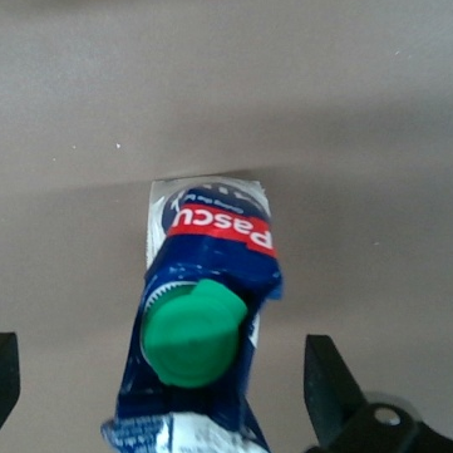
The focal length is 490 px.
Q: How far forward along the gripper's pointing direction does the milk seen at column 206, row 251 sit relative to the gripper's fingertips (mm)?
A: 6mm
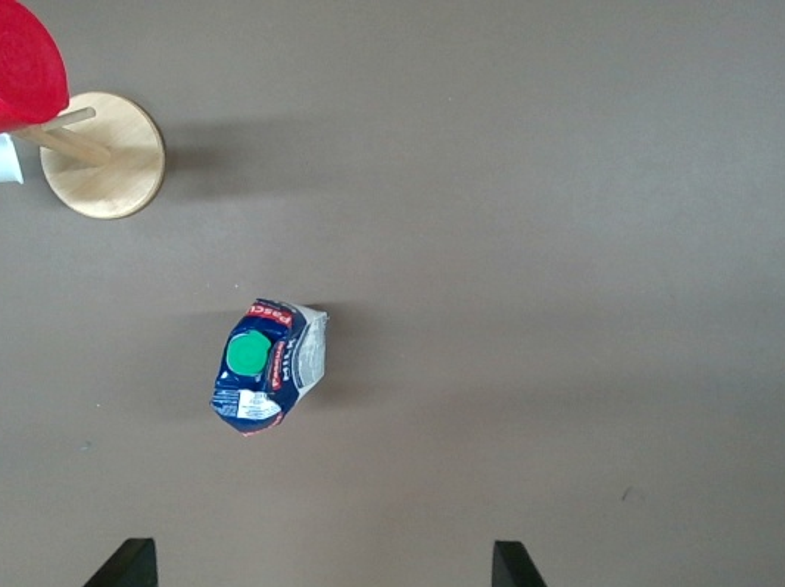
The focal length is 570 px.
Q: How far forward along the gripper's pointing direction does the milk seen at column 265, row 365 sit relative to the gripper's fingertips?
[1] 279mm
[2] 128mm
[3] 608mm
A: 1
